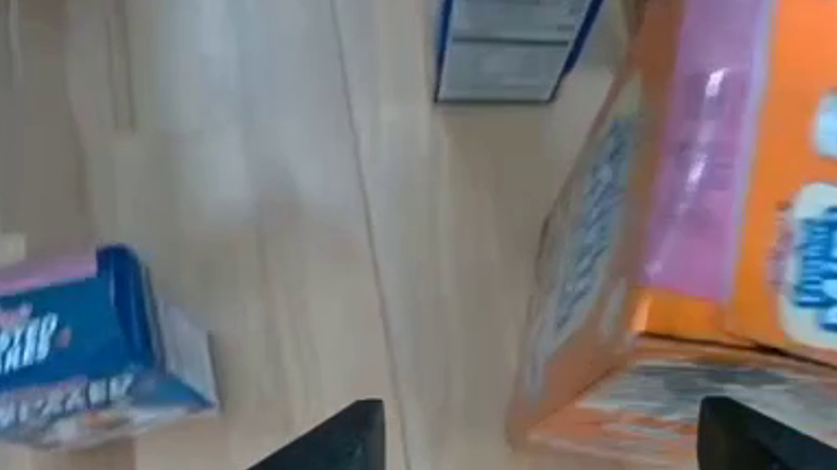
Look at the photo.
Relative to the end effector, the orange box @ (755, 197) falls on the right.
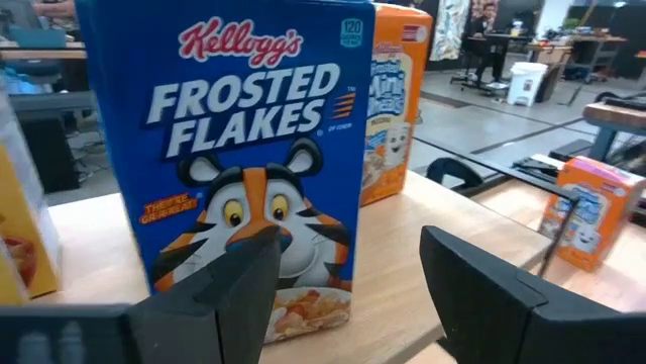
Relative to the end effector, the blue box @ (242, 161) falls on the left.
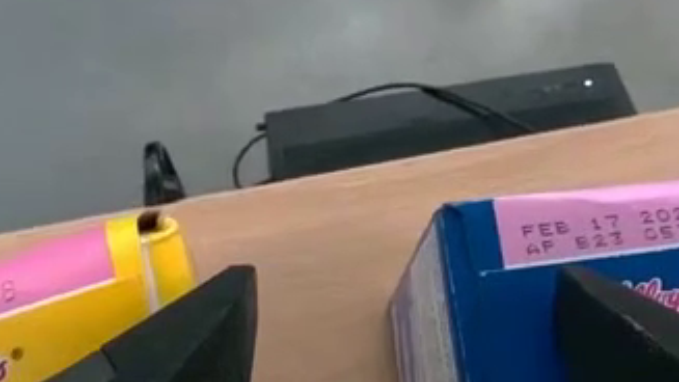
Relative to the end effector, the blue box @ (661, 270) falls on the right.
